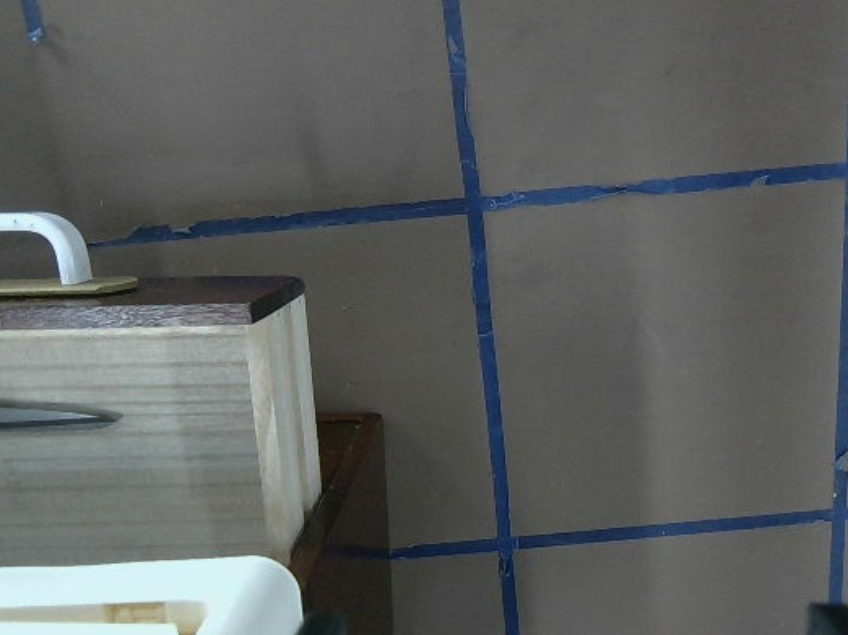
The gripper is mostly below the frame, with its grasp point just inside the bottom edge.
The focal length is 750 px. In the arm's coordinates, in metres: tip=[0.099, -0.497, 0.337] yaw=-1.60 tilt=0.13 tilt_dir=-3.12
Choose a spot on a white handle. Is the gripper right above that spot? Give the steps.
White handle: pixel (62, 234)
Going straight down, the gripper lands at: (530, 326)
Error right in the picture ~ -0.201 m
Error up in the picture ~ 0.074 m
Picture right, in the arm's axes = (cos(yaw), sin(yaw)) = (cos(-1.60), sin(-1.60)) = (-0.029, -1.000)
Picture up, in the arm's axes = (-sin(yaw), cos(yaw)) = (1.000, -0.029)
Move = error right * picture right + error up * picture up = -0.201 * (-0.029, -1.000) + 0.074 * (1.000, -0.029) = (0.080, 0.199) m
New position = tip + move = (0.099, -0.497) + (0.080, 0.199) = (0.179, -0.298) m
Distance to move = sqrt(0.080**2 + 0.199**2) = 0.214 m
Lined up (within 0.02 m)? 0.214 >= 0.02, so no
